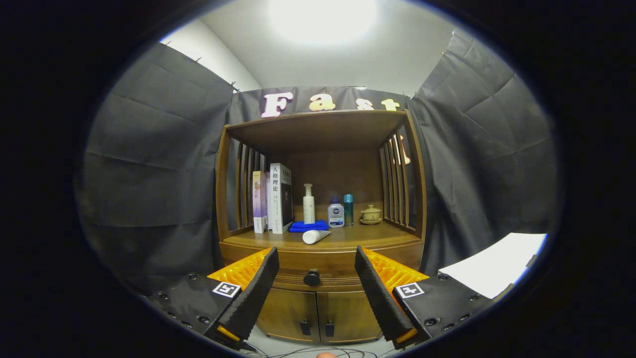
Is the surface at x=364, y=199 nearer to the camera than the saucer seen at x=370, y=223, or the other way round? The saucer seen at x=370, y=223.
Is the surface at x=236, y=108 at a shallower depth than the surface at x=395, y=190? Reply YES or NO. NO.
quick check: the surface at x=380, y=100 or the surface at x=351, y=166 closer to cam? The surface at x=351, y=166.
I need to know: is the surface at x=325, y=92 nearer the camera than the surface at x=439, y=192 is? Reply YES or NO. NO.
